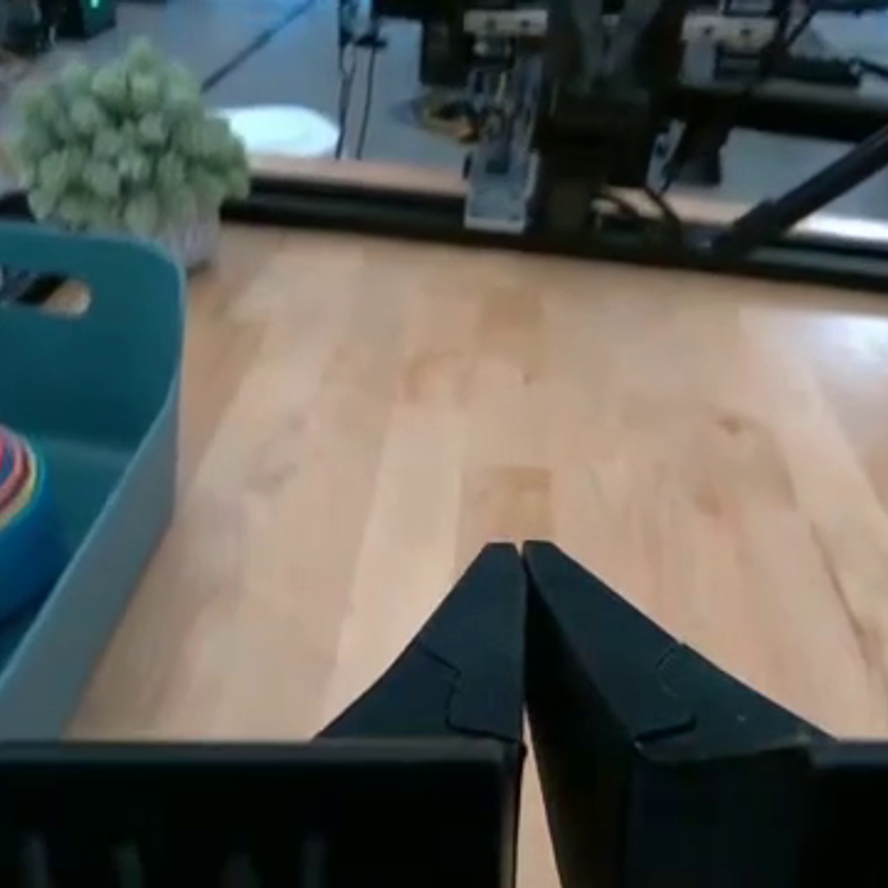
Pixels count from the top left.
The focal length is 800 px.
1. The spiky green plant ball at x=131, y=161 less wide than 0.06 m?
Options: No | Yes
No
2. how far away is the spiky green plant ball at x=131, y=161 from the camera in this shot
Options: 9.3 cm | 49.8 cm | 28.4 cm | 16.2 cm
49.8 cm
